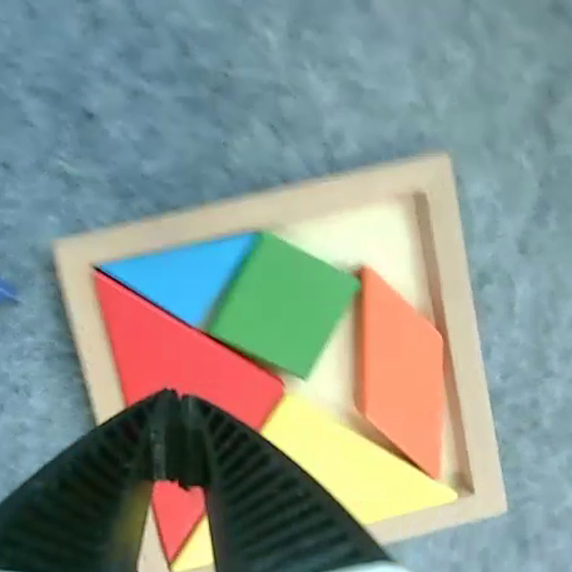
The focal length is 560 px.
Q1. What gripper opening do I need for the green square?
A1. Something like 3.3 cm.

